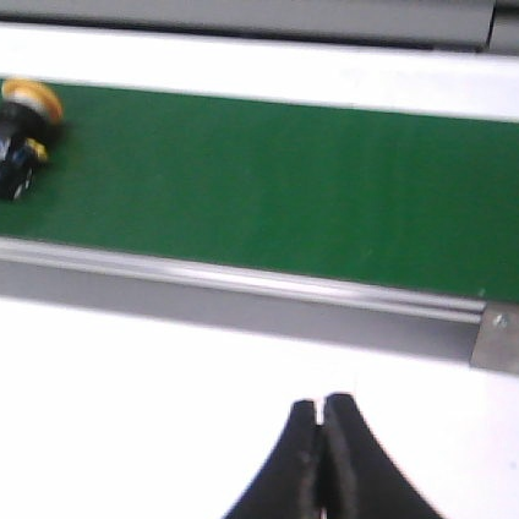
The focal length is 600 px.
### What distance lies between the metal bracket at (x=512, y=331) and the tips of the gripper? Answer in cm.
Roughly 22.9 centimeters.

